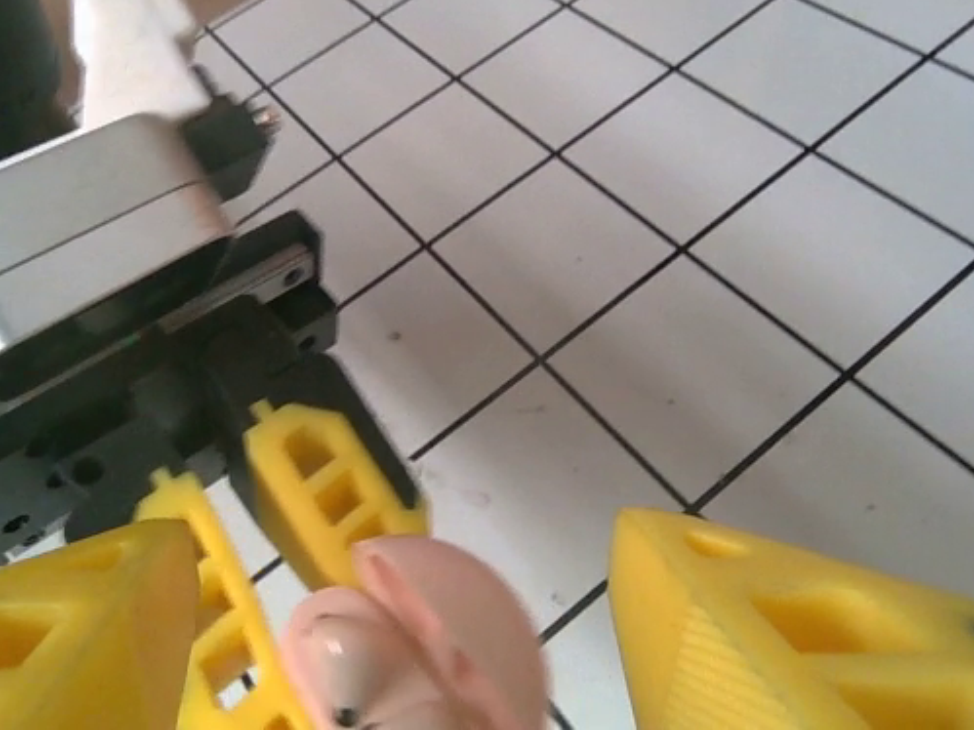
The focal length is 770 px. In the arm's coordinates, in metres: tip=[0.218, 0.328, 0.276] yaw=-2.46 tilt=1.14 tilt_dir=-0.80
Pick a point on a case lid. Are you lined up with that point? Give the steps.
Case lid: at (461, 623)
Going straight down, the gripper lands at: (453, 645)
Gap right in the image ≈ 0.002 m
Gap up in the image ≈ 0.004 m
Image right, in the arm's axes = (cos(yaw), sin(yaw)) = (cos(-2.46), sin(-2.46)) = (-0.777, -0.630)
Image up, in the arm's axes = (-sin(yaw), cos(yaw)) = (0.630, -0.777)
Move = gap right × image right + gap up × image up = 0.002 × (-0.777, -0.630) + 0.004 × (0.630, -0.777) = (0.001, -0.004) m
New position = tip + move = (0.218, 0.328) + (0.001, -0.004) = (0.219, 0.324) m
Length of the move = √(0.001² + (-0.004)²) = 0.004 m
Lined up (within 0.02 m)? 0.004 < 0.02, so yes
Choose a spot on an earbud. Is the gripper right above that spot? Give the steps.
Earbud: at (338, 660)
Going straight down, the gripper lands at: (453, 645)
Gap right in the image ≈ -0.021 m
Gap up in the image ≈ -0.001 m
Image right, in the arm's axes = (cos(yaw), sin(yaw)) = (cos(-2.46), sin(-2.46)) = (-0.777, -0.630)
Image up, in the arm's axes = (-sin(yaw), cos(yaw)) = (0.630, -0.777)
Move = gap right × image right + gap up × image up = -0.021 × (-0.777, -0.630) + (-0.001) × (0.630, -0.777) = (0.016, 0.014) m
New position = tip + move = (0.218, 0.328) + (0.016, 0.014) = (0.234, 0.342) m
Length of the move = √(0.016² + 0.014²) = 0.021 m
Lined up (within 0.02 m)? 0.021 ≥ 0.02, so no
